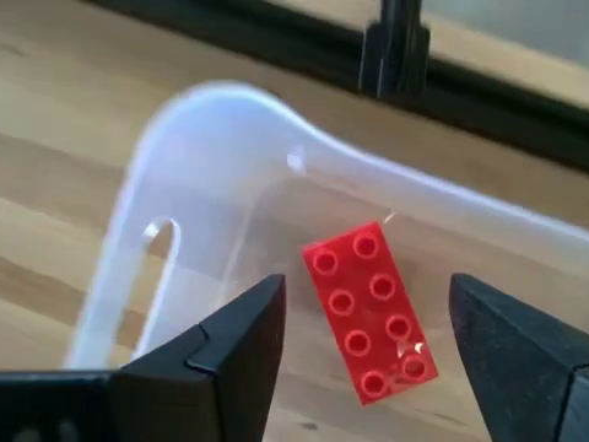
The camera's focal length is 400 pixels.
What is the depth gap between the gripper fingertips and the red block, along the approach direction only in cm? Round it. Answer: 3
